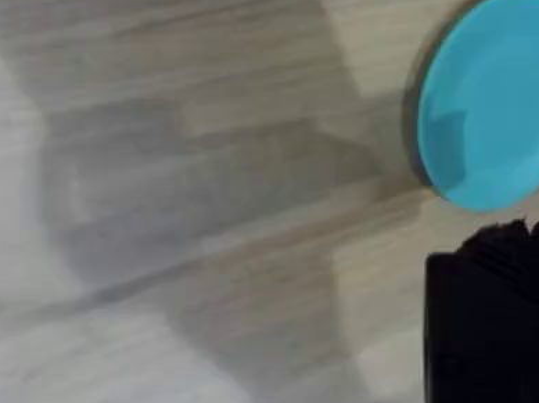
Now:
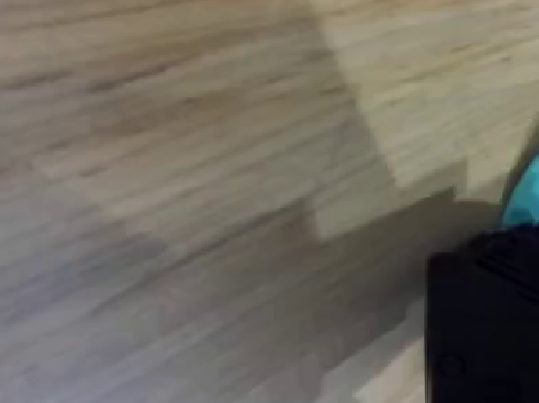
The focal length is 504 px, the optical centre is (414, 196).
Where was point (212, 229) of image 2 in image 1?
[193, 3]
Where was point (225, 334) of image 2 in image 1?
[204, 89]
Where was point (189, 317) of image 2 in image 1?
[178, 65]
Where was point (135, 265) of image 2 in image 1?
[142, 11]
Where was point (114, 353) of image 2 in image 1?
[129, 71]
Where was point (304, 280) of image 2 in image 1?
[264, 69]
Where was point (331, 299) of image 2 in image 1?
[289, 95]
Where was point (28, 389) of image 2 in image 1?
[78, 74]
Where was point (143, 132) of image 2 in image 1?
out of view
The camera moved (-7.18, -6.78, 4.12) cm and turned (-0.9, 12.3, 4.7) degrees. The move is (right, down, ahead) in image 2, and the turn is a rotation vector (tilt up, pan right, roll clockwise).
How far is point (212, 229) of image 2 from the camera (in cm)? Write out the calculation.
Same point in image 1: (193, 3)
Lens distortion: small
With the camera's turn undone = (193, 3) rotated by (0.9, -12.3, -4.7) degrees = (27, -7)
Disparity in y = -7 - 229 = -236 px
Pixels from centre = -7 - 196 = -203 px
Depth = (focal length * move down - pixels from centre * move ahead) / disparity = (504 * (-6.78) - (-203) * 4.12) / (-236) = (-3417.12 - (-836.36)) / (-236) = -2580.76 / (-236) = 10.9 cm
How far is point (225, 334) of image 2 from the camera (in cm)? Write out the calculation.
Same point in image 1: (204, 89)
Lens distortion: small
With the camera's turn undone = (204, 89) rotated by (0.9, -12.3, -4.7) degrees = (51, 91)
Disparity in y = 91 - 334 = -243 px
Pixels from centre = 91 - 196 = -105 px
Depth = (focal length * move down - pixels from centre * move ahead) / disparity = (504 * (-6.78) - (-105) * 4.12) / (-243) = (-3417.12 - (-432.6)) / (-243) = -2984.52 / (-243) = 12.3 cm
